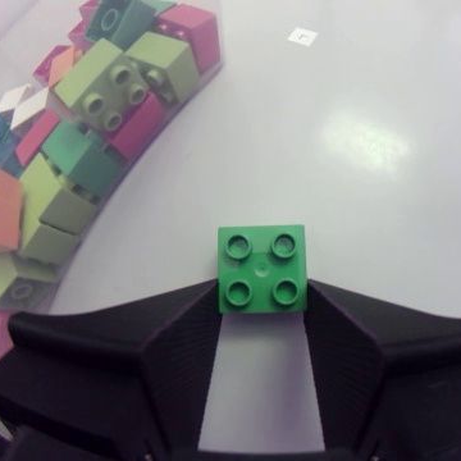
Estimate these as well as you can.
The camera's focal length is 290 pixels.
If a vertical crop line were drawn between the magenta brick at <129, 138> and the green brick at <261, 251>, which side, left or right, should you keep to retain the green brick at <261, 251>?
Right
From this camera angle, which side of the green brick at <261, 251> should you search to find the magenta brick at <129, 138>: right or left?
Left
